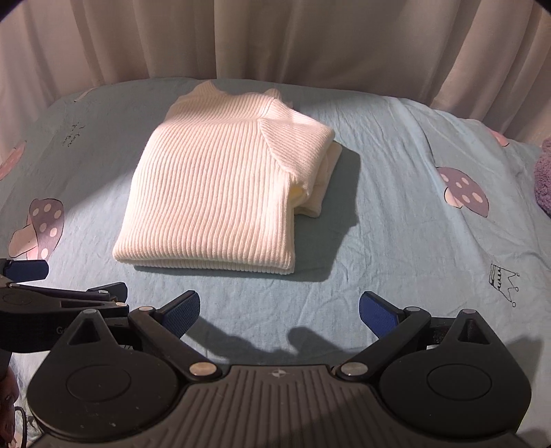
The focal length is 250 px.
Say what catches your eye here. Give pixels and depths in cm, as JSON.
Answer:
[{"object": "white sweater", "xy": [220, 193], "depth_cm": 23.4}]

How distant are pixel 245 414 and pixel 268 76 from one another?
589mm

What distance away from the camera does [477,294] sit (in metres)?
0.222

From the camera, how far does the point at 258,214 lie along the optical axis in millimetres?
221

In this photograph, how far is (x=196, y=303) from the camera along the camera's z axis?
5.09 inches

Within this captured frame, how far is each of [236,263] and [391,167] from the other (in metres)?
0.230

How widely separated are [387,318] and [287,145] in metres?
0.200

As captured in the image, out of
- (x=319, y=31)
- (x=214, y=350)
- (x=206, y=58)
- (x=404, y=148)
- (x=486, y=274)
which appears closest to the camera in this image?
(x=214, y=350)

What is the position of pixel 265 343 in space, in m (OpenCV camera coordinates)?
(-0.010, 0.092, 0.206)

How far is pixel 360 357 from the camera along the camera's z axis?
0.203 feet

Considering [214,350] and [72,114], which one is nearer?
[214,350]

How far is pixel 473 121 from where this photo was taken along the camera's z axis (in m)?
0.372

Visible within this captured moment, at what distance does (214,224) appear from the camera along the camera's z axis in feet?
0.714

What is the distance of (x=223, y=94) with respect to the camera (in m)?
0.350

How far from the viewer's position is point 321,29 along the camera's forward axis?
1.250ft

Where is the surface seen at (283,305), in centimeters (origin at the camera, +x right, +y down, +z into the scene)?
(0.5, 6.2, 22.3)

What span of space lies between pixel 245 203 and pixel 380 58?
0.450 m

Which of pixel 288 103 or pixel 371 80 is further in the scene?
pixel 371 80
